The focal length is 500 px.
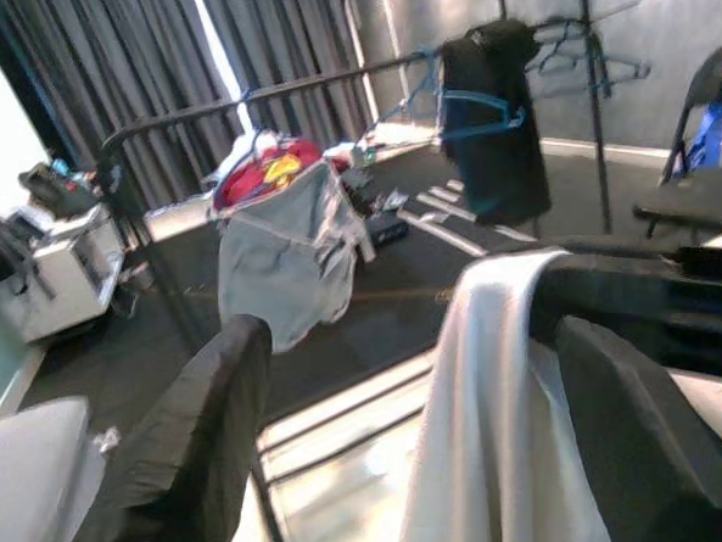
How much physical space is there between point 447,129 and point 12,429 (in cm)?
112.1

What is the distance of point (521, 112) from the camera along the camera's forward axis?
2.962 ft

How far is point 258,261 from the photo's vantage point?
84.7cm

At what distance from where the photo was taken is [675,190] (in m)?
1.217

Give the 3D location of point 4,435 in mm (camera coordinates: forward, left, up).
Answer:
(1093, 766, -353)

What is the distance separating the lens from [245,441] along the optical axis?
0.085 m

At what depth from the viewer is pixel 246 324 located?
9.6 centimetres

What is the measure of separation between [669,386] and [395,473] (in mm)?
1136

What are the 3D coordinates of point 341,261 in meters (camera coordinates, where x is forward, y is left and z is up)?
(0.907, 0.034, 0.017)

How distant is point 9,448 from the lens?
1.034 metres

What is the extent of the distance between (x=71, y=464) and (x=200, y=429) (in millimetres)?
1179

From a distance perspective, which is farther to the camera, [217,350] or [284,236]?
[284,236]

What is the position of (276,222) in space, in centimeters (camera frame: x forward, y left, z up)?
(86.1, 14.2, 8.3)

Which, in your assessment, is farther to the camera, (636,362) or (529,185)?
(529,185)

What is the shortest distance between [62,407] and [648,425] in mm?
1330

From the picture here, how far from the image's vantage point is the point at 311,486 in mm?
1158

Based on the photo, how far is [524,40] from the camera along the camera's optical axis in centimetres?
87.5

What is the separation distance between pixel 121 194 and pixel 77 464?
0.639 m

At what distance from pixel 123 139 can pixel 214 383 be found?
2.828 feet

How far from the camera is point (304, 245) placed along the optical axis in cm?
87.7

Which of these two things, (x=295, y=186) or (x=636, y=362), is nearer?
(x=636, y=362)
